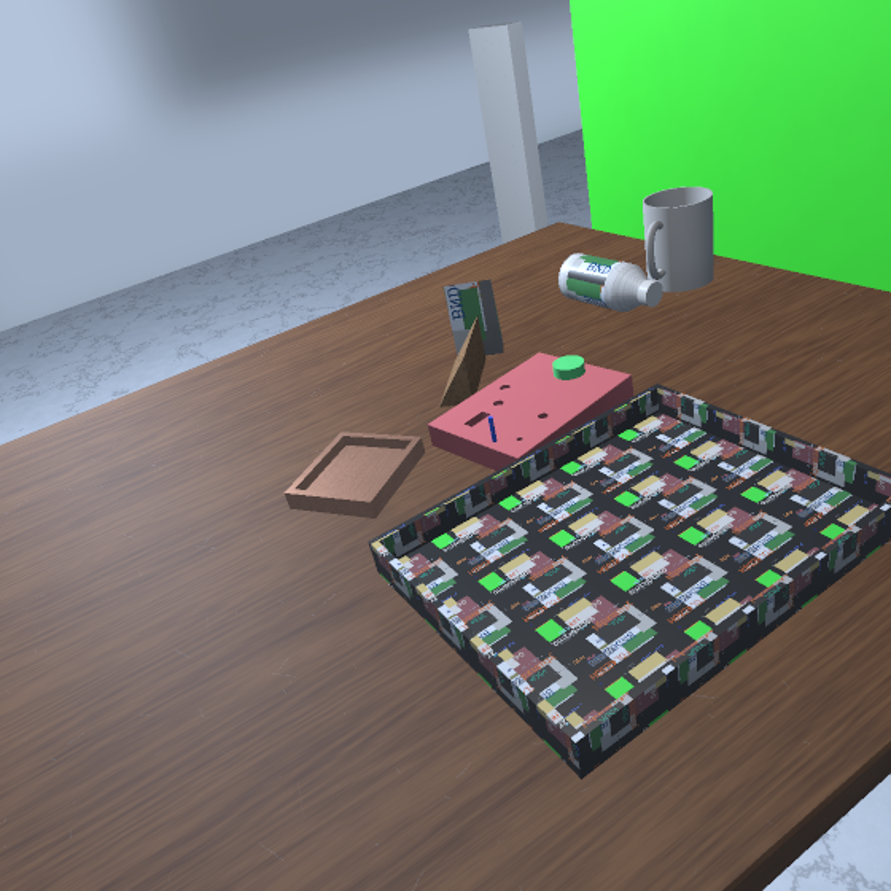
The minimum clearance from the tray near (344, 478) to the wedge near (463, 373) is 86 mm.
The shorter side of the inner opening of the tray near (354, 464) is 79 mm.
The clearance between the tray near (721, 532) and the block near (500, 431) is 11 mm.
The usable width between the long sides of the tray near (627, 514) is 233 mm.
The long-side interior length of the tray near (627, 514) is 303 mm.
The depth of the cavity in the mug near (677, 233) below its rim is 100 mm.
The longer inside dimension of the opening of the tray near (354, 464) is 92 mm.
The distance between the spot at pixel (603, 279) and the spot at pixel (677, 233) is 105 mm.
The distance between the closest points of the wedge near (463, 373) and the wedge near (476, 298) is 8 mm.
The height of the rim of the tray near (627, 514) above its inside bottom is 26 mm.
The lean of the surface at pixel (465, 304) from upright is 0 deg.
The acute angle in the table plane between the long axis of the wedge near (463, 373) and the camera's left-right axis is 80 deg.
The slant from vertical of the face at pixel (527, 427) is 90 deg.
